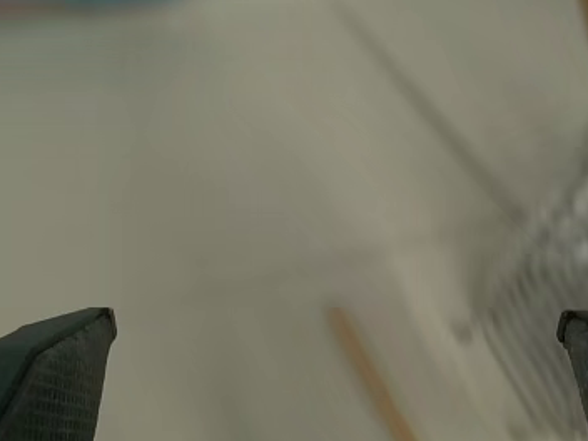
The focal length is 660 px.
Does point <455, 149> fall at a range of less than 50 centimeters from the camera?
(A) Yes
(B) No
A
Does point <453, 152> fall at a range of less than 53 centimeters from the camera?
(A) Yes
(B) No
A
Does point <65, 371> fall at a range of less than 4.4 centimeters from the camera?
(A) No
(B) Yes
A
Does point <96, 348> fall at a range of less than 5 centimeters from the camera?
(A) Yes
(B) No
B
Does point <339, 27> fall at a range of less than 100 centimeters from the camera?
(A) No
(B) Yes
B
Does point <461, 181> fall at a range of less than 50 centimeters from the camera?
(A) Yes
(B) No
A
